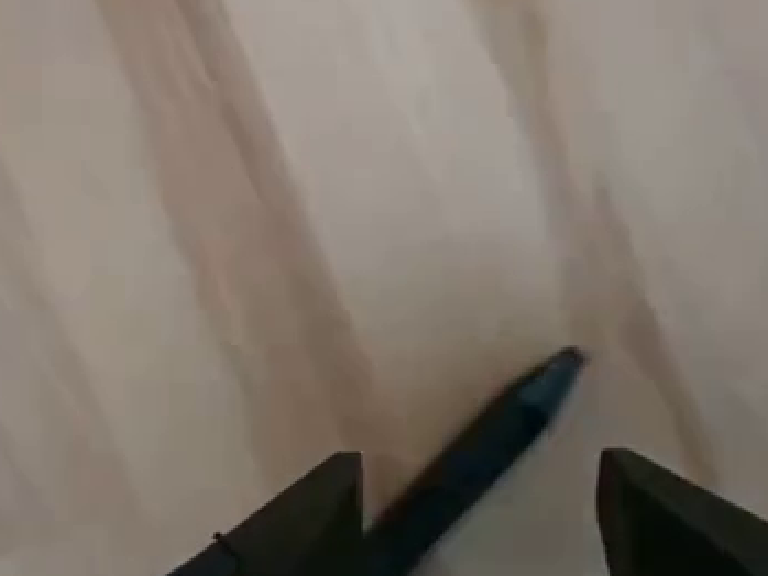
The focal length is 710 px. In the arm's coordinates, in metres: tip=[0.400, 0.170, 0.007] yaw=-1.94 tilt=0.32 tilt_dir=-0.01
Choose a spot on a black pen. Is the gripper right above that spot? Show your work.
Black pen: pixel (522, 405)
Where the gripper would land: (480, 466)
Offset right in the picture ≈ 0.007 m
Offset up in the picture ≈ 0.010 m
Picture right, in the arm's axes = (cos(yaw), sin(yaw)) = (cos(-1.94), sin(-1.94)) = (-0.361, -0.933)
Picture up, in the arm's axes = (-sin(yaw), cos(yaw)) = (0.933, -0.361)
Move = offset right × picture right + offset up × picture up = 0.007 × (-0.361, -0.933) + 0.010 × (0.933, -0.361) = (0.007, -0.010) m
Goal = tip + move = (0.400, 0.170) + (0.007, -0.010) = (0.407, 0.160) m
Length of the move = √(0.007² + (-0.010)²) = 0.012 m
Lined up (within 0.02 m)? 0.012 < 0.02, so yes
